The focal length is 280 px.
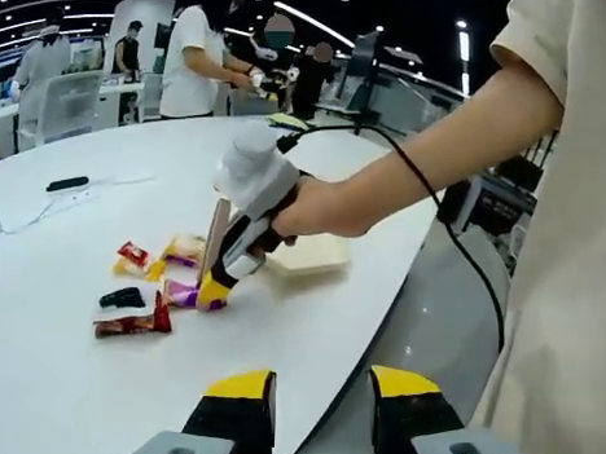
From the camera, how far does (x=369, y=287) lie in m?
0.434

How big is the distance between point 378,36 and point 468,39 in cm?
267.0

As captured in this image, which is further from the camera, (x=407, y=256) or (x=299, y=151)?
(x=299, y=151)

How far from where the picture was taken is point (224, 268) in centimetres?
27.1

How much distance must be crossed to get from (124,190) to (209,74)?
856mm

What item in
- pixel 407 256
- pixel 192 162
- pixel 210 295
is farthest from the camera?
pixel 192 162

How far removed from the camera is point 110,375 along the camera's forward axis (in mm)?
200

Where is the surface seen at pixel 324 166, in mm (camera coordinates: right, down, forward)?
(74, -215, 952)

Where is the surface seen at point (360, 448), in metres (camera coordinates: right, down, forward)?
(0.056, 0.222, 0.205)

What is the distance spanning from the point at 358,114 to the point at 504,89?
1.929 meters

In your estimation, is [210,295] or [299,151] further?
[299,151]

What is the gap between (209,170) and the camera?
0.692m

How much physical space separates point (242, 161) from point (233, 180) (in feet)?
0.074

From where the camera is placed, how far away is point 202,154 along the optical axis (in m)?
0.786

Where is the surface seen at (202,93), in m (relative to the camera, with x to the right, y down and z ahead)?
(-0.508, -0.673, 1.199)

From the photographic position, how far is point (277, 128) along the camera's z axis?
1.347 m

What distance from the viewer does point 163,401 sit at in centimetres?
20.1

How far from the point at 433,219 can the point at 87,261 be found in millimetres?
898

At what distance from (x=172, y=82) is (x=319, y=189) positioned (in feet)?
4.094

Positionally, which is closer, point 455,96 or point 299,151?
point 299,151

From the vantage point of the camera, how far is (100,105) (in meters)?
1.934

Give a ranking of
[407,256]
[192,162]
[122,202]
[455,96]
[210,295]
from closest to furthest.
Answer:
1. [210,295]
2. [122,202]
3. [407,256]
4. [192,162]
5. [455,96]

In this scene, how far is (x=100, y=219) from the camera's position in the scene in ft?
1.335
